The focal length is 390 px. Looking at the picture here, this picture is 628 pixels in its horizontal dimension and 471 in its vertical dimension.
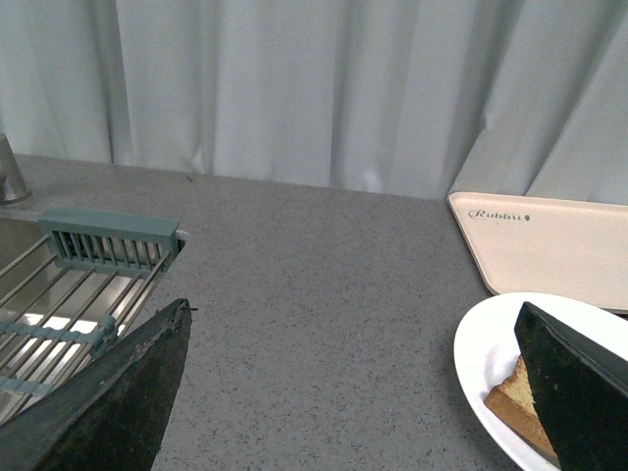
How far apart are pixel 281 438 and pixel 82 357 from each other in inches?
9.30

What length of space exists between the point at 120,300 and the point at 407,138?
476mm

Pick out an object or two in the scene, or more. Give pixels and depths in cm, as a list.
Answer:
- sink rack (108, 240): 55.5 cm

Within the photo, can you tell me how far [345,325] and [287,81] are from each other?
0.381 meters

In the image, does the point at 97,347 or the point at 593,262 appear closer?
the point at 97,347

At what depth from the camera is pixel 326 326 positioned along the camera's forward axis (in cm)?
41.0

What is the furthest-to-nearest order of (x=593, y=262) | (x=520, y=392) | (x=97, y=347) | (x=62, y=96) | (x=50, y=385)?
(x=62, y=96) → (x=593, y=262) → (x=97, y=347) → (x=50, y=385) → (x=520, y=392)

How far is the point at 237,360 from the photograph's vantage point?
0.366m

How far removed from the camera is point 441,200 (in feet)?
2.221

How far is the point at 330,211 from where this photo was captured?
2.047ft

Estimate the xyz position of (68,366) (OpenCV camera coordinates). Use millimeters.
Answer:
(-251, 128, 397)

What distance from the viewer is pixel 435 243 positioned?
0.562 metres

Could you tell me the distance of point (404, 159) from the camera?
638 millimetres

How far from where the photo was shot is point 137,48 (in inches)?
23.01

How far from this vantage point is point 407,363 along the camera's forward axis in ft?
1.235

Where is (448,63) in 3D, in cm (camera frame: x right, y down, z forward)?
(19.0, -25.1, 54.9)

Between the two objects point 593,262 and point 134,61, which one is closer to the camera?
point 593,262

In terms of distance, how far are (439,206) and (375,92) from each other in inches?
8.48
